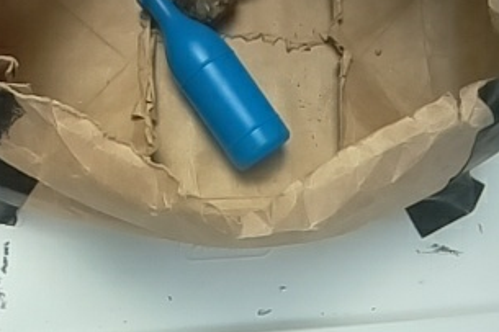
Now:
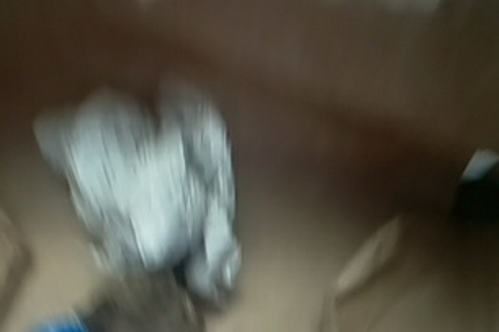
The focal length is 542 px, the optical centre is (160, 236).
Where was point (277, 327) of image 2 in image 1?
out of view
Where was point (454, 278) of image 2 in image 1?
out of view
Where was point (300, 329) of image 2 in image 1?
out of view
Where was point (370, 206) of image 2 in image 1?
out of view
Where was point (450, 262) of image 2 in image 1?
out of view
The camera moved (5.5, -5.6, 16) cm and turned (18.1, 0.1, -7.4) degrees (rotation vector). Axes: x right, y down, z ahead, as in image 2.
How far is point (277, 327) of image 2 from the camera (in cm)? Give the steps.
Match in image 1: out of view, so can't triangulate
Depth by eye ≈ 17.1 cm
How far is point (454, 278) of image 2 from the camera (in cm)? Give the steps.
Match in image 1: out of view, so can't triangulate
Depth by eye ≈ 17.1 cm
